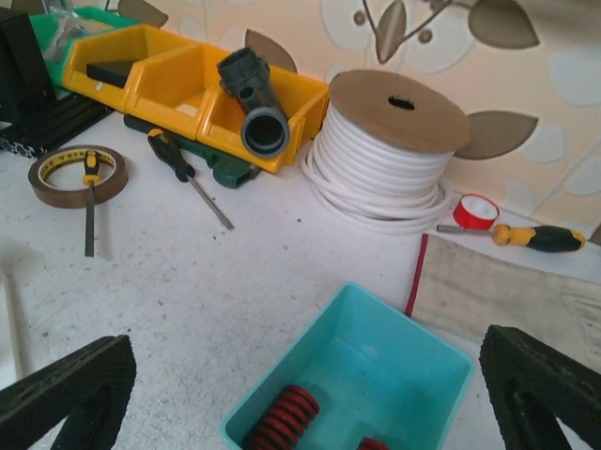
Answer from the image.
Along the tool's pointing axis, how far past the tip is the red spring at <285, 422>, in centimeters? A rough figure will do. The red spring at <285, 422> lies ahead of the gripper tips, along the gripper axis, by 9 centimeters.
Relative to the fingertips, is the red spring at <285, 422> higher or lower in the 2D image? The red spring at <285, 422> is lower in the 2D image.
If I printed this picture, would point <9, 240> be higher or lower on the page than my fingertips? In the picture, point <9, 240> appears higher than the fingertips.
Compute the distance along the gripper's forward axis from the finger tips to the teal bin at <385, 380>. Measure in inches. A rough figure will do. Looking down the gripper's axis, the fingertips are behind the teal bin at <385, 380> by 6 inches.
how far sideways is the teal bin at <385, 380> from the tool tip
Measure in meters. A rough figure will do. I need to move sideways to line up with the teal bin at <385, 380>, and the move is 0.07 meters to the right.
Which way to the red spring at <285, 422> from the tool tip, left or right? The red spring at <285, 422> is positioned to the gripper's left.
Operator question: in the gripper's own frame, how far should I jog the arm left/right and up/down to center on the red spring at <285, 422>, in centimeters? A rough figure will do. To center the red spring at <285, 422> on the tool axis, the gripper moves 1 centimeter to the left and 16 centimeters down.
